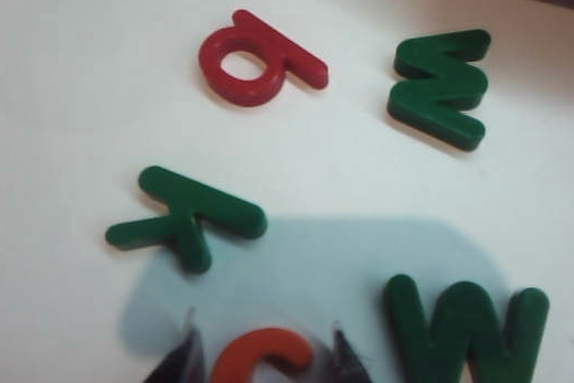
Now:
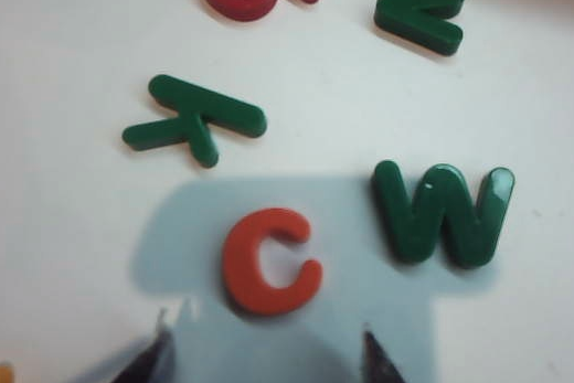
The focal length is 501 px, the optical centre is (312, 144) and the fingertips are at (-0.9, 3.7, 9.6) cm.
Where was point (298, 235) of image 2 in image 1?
[299, 362]
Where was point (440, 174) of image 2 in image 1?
[464, 295]
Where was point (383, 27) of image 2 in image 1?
[397, 117]
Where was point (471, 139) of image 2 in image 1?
[497, 250]
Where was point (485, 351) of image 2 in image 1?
out of view
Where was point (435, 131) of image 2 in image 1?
[456, 239]
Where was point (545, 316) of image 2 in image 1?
out of view
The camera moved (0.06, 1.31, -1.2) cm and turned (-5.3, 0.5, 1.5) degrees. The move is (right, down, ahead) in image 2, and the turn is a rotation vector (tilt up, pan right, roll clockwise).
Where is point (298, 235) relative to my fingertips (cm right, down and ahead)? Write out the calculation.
Same point in image 1: (299, 362)
Lens distortion: small
With the camera's turn undone = (299, 362) rotated by (5.3, -0.5, -1.5) degrees = (300, 309)
Disparity in y = 309 - 235 = 74 px
Pixels from centre = 309 - 144 = 165 px
Depth = (focal length * move down - pixels from centre * move ahead) / disparity = (501 * 1.31 - 165 * (-1.2)) / 74 = (656.31 - (-198)) / 74 = 854.31 / 74 = 11.5 cm
Right of the camera = (x - centre x) * depth / focal length = (298 - 312) * 11.5 / 501 = -0.3 cm
Down from the camera = (y - centre y) * depth / focal length = (235 - 144) * 11.5 / 501 = 2.1 cm
From the fingertips = (right, down, depth) - fingertips = (-0.3, 2.1, 11.5) - (-0.9, 3.7, 9.6) = (0.6, -1.6, 1.9) cm
Is that point where the fingertips would close? no
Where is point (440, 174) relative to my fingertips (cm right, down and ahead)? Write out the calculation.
Same point in image 1: (464, 295)
Lens distortion: small
With the camera's turn undone = (464, 295) rotated by (5.3, -0.5, -1.5) degrees = (459, 242)
Disparity in y = 242 - 174 = 68 px
Pixels from centre = 242 - 144 = 98 px
Depth = (focal length * move down - pixels from centre * move ahead) / disparity = (501 * 1.31 - 98 * (-1.2)) / 68 = (656.31 - (-117.6)) / 68 = 773.91 / 68 = 11.4 cm
Right of the camera = (x - centre x) * depth / focal length = (440 - 312) * 11.4 / 501 = 2.9 cm
Down from the camera = (y - centre y) * depth / focal length = (174 - 144) * 11.4 / 501 = 0.7 cm
From the fingertips = (right, down, depth) - fingertips = (2.9, 0.7, 11.4) - (-0.9, 3.7, 9.6) = (3.8, -3.0, 1.8) cm
Is that point where the fingertips would close? no
